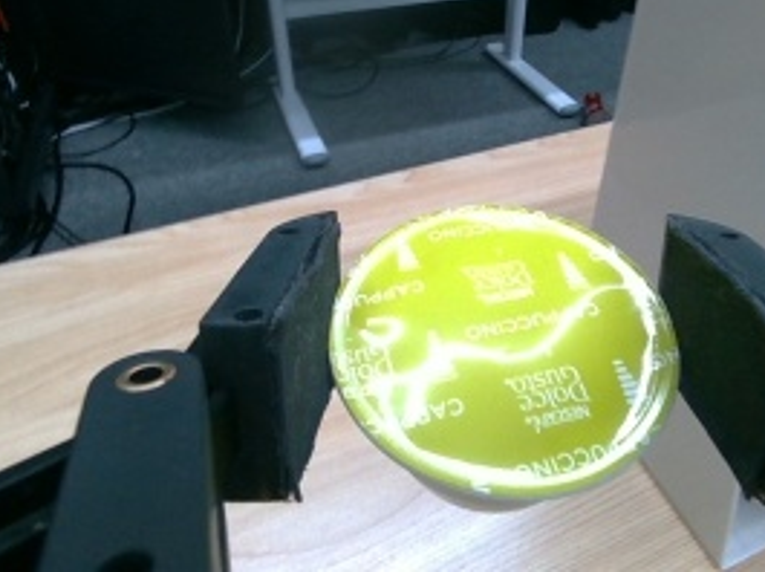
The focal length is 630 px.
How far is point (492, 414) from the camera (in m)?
0.080
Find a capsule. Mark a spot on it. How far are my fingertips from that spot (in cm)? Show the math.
Where the fingertips would meet: at (492, 267), depth ≈ 11.4 cm
Capsule: at (500, 353), depth ≈ 8.6 cm
Forward = object depth − fingertip depth = 8.6 − 11.4 = -2.8 cm
Right of the fingertips ≈ -0.1 cm
Down from the fingertips ≈ 1.0 cm
Distance = √(forward² + right² + down²) = √((-2.8)² + (-0.1)² + 1.0²) = 3.0 cm
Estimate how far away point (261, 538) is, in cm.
26.9
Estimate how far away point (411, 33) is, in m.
2.194
